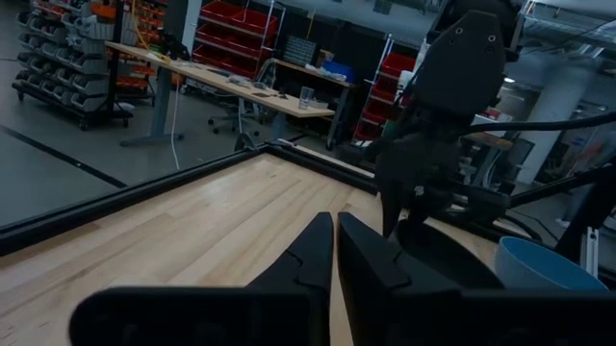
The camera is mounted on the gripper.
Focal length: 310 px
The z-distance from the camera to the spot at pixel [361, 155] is 0.37 m.
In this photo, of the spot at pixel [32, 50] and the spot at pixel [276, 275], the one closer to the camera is the spot at pixel [276, 275].
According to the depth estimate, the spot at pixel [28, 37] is 2.85 m from the camera.
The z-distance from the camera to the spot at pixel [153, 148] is 2.81 m.
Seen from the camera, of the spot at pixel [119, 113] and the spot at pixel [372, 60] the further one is the spot at pixel [372, 60].
